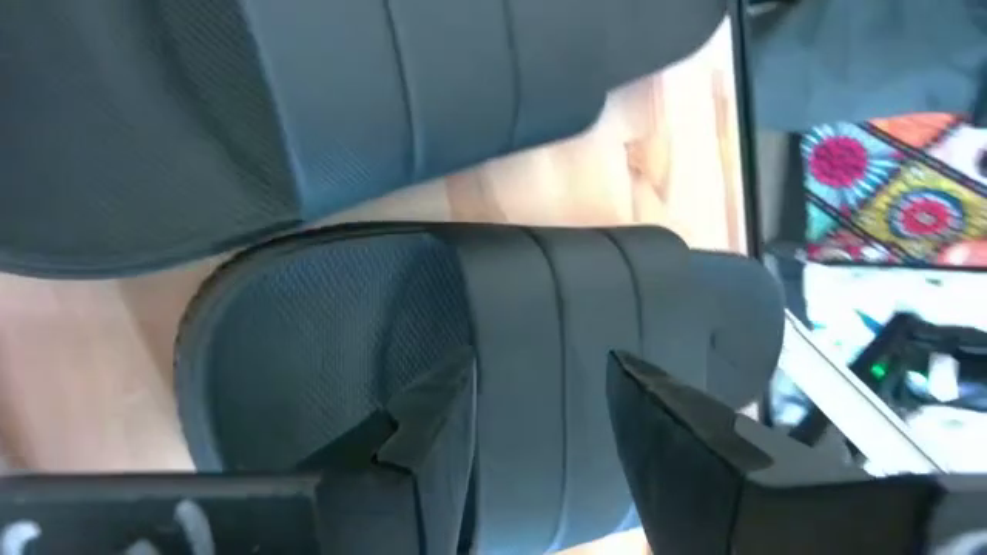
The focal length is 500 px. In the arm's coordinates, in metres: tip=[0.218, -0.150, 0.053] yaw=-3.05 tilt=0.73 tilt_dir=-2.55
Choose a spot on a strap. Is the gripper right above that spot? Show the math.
Strap: pixel (509, 355)
Going straight down, the gripper lands at: (511, 362)
Gap right in the picture ≈ 0.000 m
Gap up in the picture ≈ 0.002 m
Picture right, in the arm's axes = (cos(yaw), sin(yaw)) = (cos(-3.05), sin(-3.05)) = (-0.996, -0.091)
Picture up, in the arm's axes = (-sin(yaw), cos(yaw)) = (0.091, -0.996)
Move = gap right * picture right + gap up * picture up = 0.000 * (-0.996, -0.091) + 0.002 * (0.091, -0.996) = (0.000, -0.002) m
Goal = tip + move = (0.218, -0.150) + (0.000, -0.002) = (0.218, -0.152) m
Length of the move = sqrt(0.000^2 + (-0.002)^2) = 0.002 m
Lined up (within 0.02 m)? 0.002 < 0.02, so yes
